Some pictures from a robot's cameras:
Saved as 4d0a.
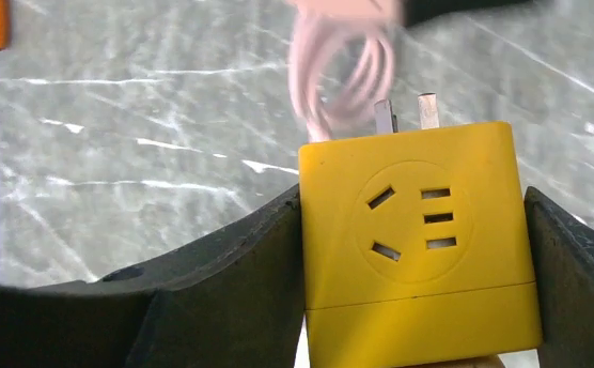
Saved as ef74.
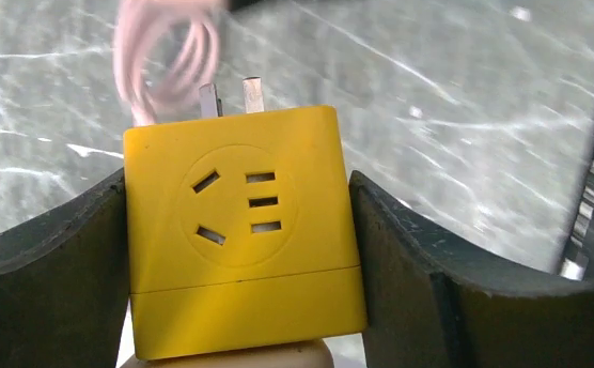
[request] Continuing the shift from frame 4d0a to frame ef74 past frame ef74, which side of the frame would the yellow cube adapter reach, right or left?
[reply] Left
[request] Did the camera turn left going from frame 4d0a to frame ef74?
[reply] No
